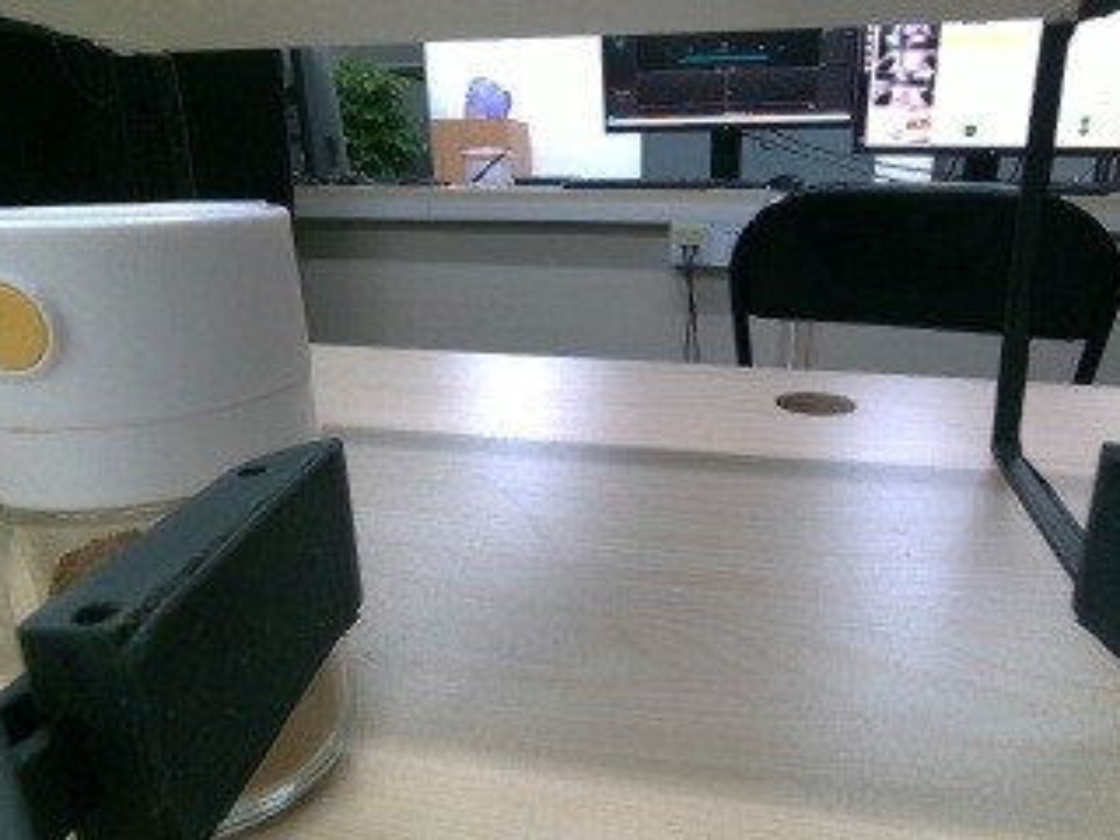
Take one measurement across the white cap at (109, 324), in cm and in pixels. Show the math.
Actual size ≈ 4.9 cm
Endpoints: (98, 208), (127, 500)
Apparent size = sqrt((127 - 98)^2 + (500 - 208)^2) = 293 px
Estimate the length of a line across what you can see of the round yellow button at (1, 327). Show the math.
Actual size ≈ 1.4 cm
Endpoints: (1, 281), (1, 369)
Apparent size = 369 - 281 = 88 px
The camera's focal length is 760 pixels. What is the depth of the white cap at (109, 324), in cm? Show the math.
Depth = focal length * actual size / apparent size = 760 * 4.9 / 293 = 12.7 cm
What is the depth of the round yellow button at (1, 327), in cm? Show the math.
Depth = focal length * actual size / apparent size = 760 * 1.4 / 88 = 12.1 cm
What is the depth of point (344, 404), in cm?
46.9
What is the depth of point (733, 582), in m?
0.267
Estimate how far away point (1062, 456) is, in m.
0.388
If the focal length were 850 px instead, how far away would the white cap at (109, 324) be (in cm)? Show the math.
Depth = focal length * actual size / apparent size = 850 * 4.9 / 293 = 14.2 cm
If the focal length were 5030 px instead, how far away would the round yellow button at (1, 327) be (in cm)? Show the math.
Depth = focal length * actual size / apparent size = 5030 * 1.4 / 88 = 80.0 cm
